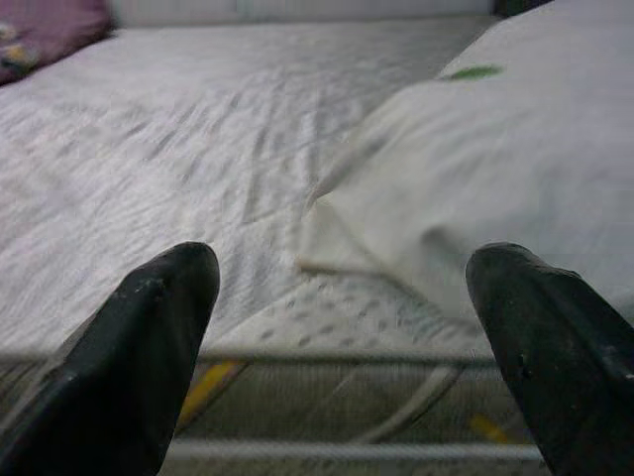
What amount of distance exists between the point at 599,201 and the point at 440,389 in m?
0.15

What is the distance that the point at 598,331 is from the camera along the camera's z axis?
0.06m

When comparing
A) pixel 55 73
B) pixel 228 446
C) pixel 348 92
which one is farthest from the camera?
pixel 55 73

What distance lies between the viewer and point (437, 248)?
27.6 cm

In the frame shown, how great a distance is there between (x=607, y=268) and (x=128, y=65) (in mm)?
1045

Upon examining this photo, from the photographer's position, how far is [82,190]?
0.47 m

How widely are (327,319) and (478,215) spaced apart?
12.9 cm

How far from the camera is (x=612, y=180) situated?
0.766 ft

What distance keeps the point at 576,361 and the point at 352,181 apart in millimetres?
289

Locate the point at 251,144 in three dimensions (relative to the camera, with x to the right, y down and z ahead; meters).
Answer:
(-0.096, -0.129, 0.560)

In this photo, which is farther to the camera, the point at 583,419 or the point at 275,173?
the point at 275,173

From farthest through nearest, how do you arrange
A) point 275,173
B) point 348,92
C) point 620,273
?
1. point 348,92
2. point 275,173
3. point 620,273

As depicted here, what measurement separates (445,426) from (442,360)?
5.0 centimetres

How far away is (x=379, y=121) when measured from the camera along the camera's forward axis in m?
0.33

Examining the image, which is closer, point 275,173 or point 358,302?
point 358,302

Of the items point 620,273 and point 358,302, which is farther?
point 358,302

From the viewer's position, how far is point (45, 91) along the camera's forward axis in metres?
0.82

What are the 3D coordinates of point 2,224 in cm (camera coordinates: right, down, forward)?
(-33.1, -1.3, 41.8)

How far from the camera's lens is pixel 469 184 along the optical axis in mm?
272

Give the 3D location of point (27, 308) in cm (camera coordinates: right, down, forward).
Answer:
(-23.3, 5.7, 31.8)

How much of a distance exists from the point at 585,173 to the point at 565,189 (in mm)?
15

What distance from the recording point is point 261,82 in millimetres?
801

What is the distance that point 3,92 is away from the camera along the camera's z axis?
0.82 meters
